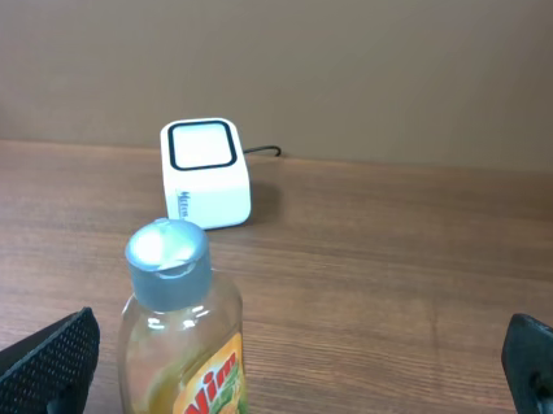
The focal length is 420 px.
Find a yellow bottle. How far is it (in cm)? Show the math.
Position in the image: (179, 344)
Edges: (123, 316), (240, 316)
Span in pixels = 240 − 123 = 117 px
True span ≈ 4.8 cm
Depth = focal length × true span / span in pixels = 420 × 4.8 / 117 = 17.2 cm
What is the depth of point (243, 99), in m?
0.606
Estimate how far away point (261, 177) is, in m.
0.578
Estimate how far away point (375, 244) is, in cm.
43.9
